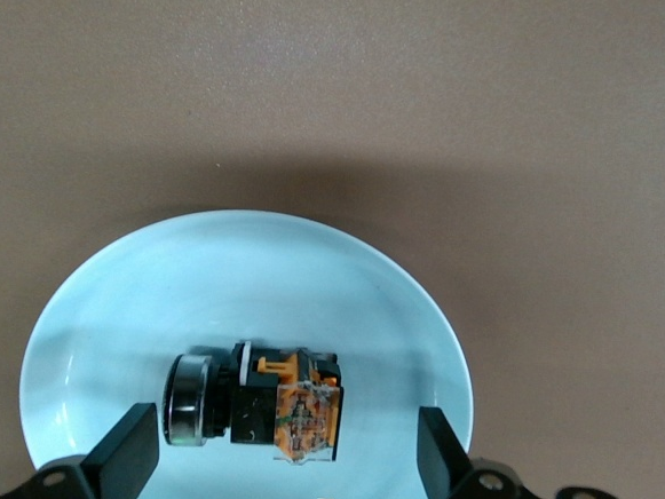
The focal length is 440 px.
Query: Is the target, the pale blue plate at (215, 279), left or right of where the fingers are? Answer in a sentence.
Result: In this image, the pale blue plate at (215, 279) sits on the gripper's left.
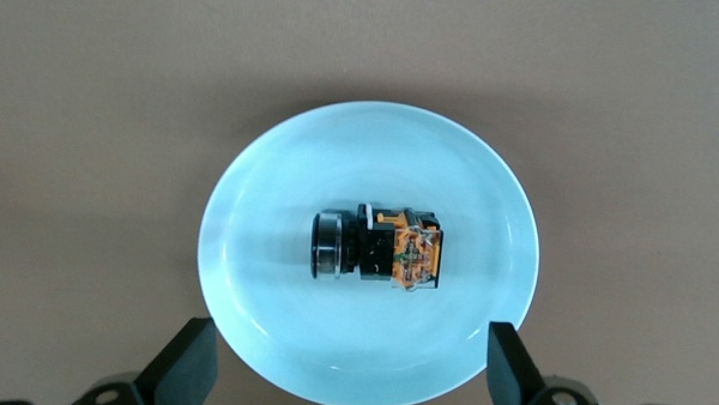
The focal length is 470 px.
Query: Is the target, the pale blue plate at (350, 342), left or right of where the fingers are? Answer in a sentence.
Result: In this image, the pale blue plate at (350, 342) sits on the gripper's left.
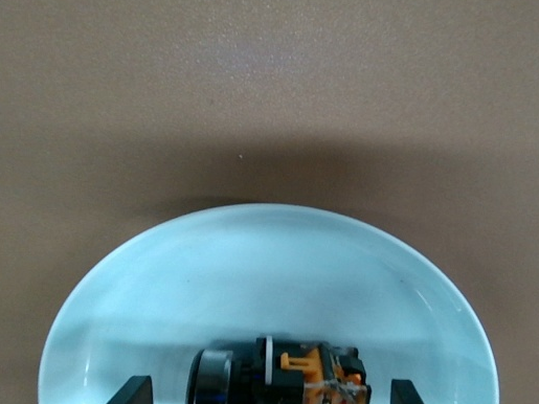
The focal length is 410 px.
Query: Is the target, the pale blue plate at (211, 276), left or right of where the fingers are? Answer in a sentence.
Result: In this image, the pale blue plate at (211, 276) sits on the gripper's left.
